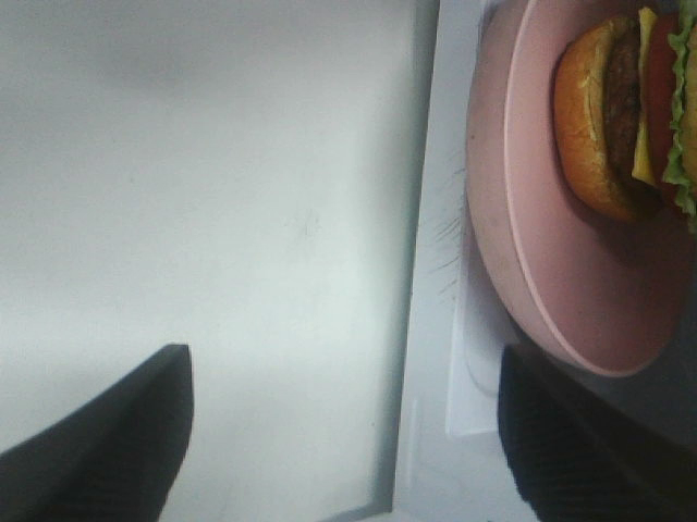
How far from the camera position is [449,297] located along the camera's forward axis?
214mm

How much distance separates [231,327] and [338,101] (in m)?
0.117

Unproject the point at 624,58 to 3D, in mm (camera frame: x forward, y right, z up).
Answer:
(266, 133, 88)

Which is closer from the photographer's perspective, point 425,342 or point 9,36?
point 9,36

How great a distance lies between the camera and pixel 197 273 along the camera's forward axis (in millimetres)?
216

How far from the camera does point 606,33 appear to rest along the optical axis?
0.881 feet

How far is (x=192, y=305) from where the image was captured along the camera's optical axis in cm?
21.5

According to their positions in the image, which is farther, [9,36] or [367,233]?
[367,233]

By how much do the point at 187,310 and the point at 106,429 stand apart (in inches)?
5.39

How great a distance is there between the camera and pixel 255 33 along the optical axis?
0.233m

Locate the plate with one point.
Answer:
[566,273]

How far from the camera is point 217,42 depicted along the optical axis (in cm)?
22.2

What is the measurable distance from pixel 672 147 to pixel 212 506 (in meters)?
0.252

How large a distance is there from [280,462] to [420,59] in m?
0.215

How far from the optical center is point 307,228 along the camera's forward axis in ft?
0.821

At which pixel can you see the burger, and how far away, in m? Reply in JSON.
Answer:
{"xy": [607, 119], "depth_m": 0.269}

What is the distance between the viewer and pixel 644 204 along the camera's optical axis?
283mm

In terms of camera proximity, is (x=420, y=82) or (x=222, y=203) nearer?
(x=222, y=203)

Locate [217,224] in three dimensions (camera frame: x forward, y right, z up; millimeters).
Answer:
(222, -54, 6)
